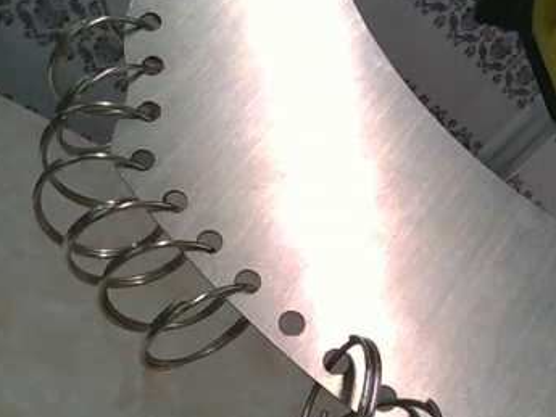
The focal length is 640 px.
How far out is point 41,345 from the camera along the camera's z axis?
16.86 inches

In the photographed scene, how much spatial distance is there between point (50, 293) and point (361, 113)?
1.325ft

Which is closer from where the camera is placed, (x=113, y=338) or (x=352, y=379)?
(x=352, y=379)

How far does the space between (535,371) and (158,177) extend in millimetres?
70

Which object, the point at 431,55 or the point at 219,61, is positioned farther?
the point at 431,55

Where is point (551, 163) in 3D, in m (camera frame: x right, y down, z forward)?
(0.361, -0.061, 0.811)

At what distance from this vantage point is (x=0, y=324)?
422 millimetres

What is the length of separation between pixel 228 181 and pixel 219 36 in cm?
2.9

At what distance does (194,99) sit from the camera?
116mm

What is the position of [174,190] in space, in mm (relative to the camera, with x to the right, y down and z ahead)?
(-17, -3, 109)

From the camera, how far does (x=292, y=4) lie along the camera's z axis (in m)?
0.125

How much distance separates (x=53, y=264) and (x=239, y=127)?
1.372 ft

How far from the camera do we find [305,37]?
12.1 centimetres

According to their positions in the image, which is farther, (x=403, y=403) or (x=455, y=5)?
(x=455, y=5)

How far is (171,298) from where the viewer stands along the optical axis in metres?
0.558

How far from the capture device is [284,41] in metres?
0.121

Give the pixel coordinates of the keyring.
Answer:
(237, 282)

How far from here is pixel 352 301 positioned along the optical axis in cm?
10.2
